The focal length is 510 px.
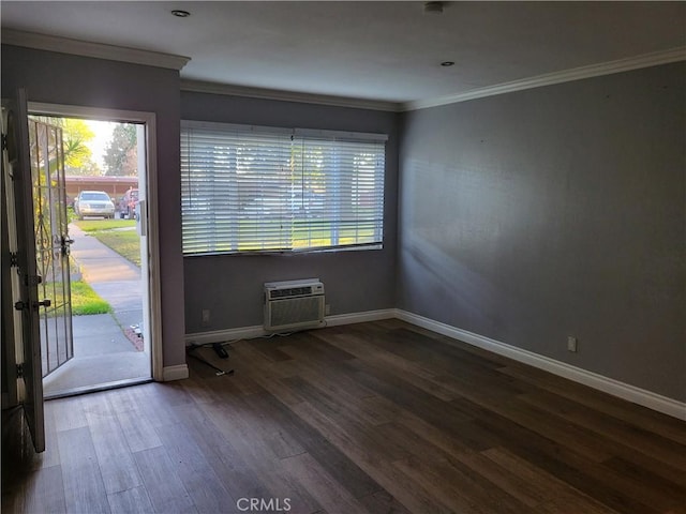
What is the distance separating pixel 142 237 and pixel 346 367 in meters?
1.97

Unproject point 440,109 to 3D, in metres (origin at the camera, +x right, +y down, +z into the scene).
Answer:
(0.99, -1.50, 5.19)

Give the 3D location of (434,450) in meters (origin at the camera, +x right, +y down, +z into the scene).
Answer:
(0.53, 1.12, 2.94)

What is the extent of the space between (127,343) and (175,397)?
165 cm

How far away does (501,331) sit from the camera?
4.71m

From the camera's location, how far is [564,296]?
13.5 ft

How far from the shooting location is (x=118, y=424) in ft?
10.6

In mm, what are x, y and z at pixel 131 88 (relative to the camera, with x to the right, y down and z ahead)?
(-1493, -1190, 3586)

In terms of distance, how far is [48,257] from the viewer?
414cm

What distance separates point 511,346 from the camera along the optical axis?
4613 millimetres

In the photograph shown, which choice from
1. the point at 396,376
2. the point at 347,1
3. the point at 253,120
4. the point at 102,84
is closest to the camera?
the point at 347,1

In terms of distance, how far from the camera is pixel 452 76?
412 centimetres

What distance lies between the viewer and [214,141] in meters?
4.71

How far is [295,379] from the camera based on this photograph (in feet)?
13.2

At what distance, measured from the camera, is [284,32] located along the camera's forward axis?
3.01 meters

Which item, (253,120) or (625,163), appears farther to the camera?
(253,120)

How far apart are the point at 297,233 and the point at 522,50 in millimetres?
2791

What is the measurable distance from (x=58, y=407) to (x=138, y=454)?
3.29ft

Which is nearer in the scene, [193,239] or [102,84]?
[102,84]

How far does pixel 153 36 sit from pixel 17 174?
3.86 ft

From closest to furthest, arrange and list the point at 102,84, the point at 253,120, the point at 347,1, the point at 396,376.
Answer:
the point at 347,1, the point at 102,84, the point at 396,376, the point at 253,120

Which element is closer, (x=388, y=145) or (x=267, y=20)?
(x=267, y=20)

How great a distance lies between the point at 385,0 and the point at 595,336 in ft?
9.57
